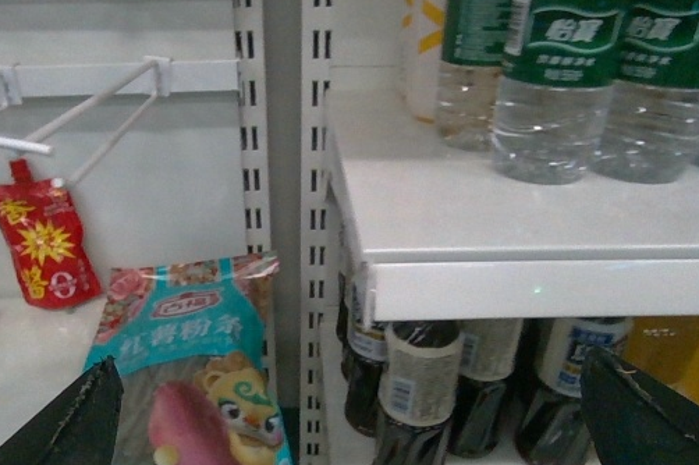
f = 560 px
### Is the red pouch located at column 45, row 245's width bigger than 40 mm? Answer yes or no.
Yes.

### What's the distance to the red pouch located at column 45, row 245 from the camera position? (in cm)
63.4 cm.

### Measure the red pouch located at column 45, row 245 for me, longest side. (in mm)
176 mm.

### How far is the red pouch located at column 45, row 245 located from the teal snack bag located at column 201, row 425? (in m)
0.321 m.

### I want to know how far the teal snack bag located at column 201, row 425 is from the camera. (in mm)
441 mm.

